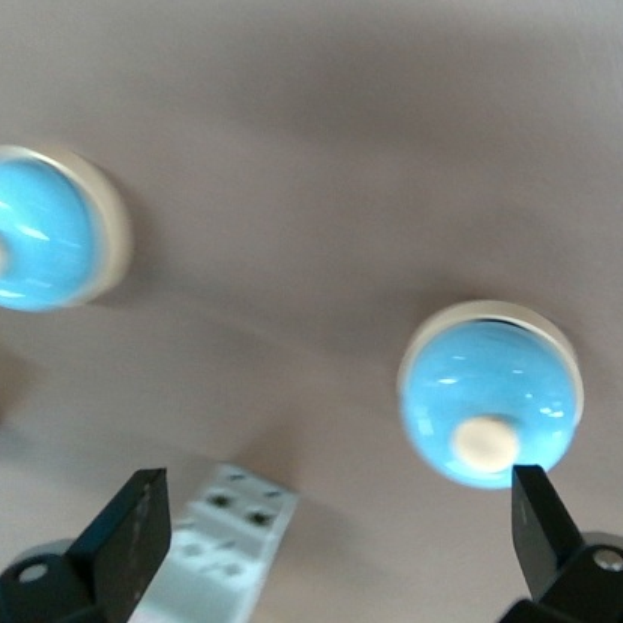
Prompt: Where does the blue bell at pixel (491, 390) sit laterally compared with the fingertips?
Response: I'd say 1.8 in to the right.

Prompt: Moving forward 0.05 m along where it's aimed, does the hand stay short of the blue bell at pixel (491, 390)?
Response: nope

